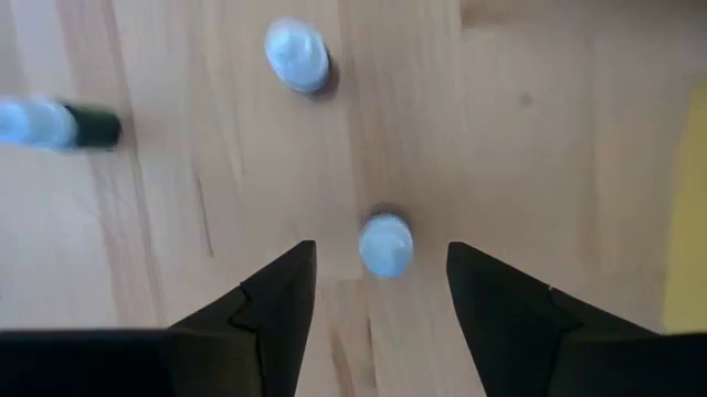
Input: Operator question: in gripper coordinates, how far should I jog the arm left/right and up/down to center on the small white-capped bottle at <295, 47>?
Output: The alignment correction needed for the small white-capped bottle at <295, 47> in the gripper's frame is 2.7 cm left and 6.0 cm up.
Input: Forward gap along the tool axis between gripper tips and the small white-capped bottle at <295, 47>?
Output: The gripper's remaining advance to be level with the small white-capped bottle at <295, 47> is 1.7 cm.
